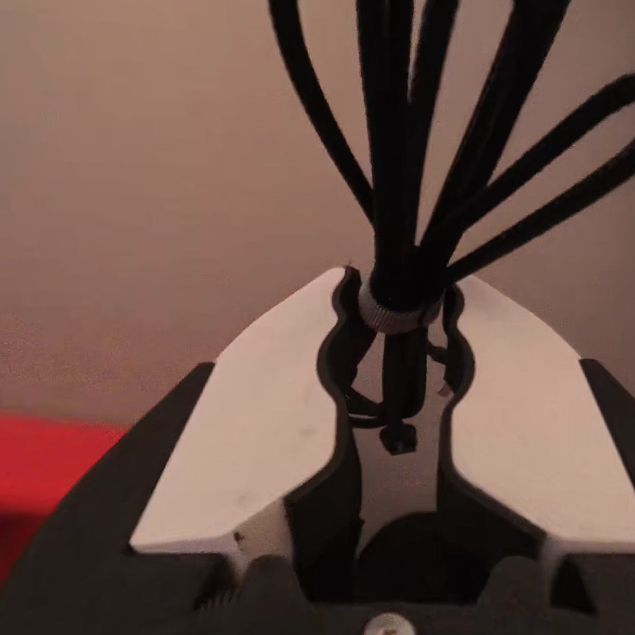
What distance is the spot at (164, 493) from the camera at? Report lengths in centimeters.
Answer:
7.5 centimeters
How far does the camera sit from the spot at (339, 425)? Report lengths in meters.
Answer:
0.081 meters
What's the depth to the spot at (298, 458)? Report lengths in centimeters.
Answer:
7.6 centimeters
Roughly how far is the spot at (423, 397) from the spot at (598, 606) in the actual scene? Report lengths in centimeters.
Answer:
9.6 centimeters
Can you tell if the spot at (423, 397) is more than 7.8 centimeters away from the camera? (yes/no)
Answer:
yes
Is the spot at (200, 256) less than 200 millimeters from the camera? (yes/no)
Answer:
no
